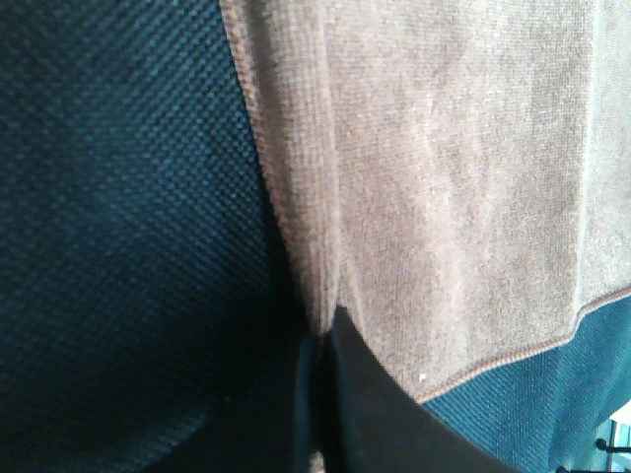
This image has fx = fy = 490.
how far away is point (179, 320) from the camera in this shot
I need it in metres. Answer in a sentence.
Point (179, 320) has a depth from the camera of 0.096 m.
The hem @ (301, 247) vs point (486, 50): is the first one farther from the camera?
no
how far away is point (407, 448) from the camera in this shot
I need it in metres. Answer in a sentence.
Point (407, 448) is at a depth of 0.063 m.
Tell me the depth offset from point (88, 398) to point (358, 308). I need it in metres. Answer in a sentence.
In this image, point (358, 308) is behind point (88, 398) by roughly 0.041 m.
